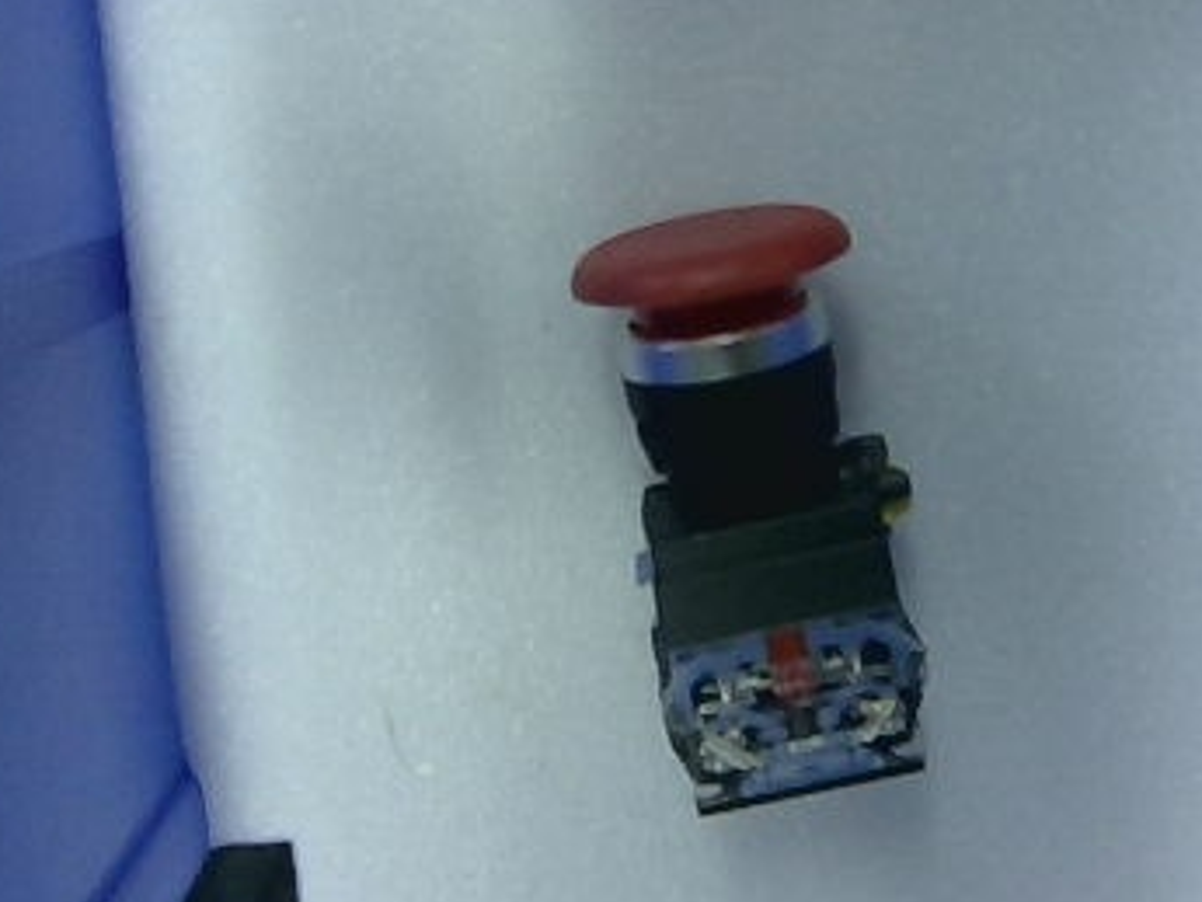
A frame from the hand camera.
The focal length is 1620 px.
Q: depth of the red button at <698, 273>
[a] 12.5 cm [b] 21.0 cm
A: b
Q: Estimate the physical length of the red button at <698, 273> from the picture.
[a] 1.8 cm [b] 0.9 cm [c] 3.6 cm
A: c
